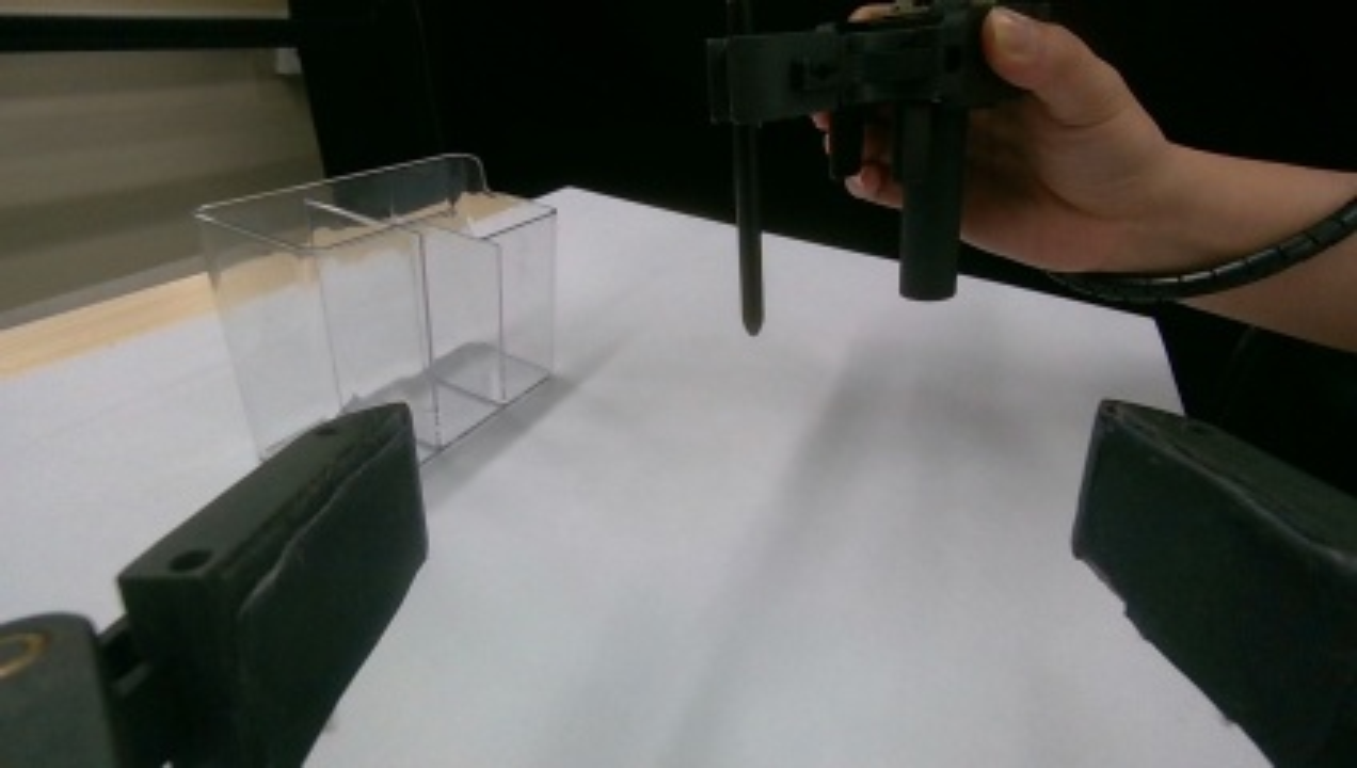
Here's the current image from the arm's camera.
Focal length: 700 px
I'm curious how wide the organizer is.
A: 129 millimetres B: 269 millimetres
Answer: A
Find the distance between the organizer and the camera.
A: 230 millimetres B: 105 millimetres C: 503 millimetres D: 48 millimetres
Answer: A
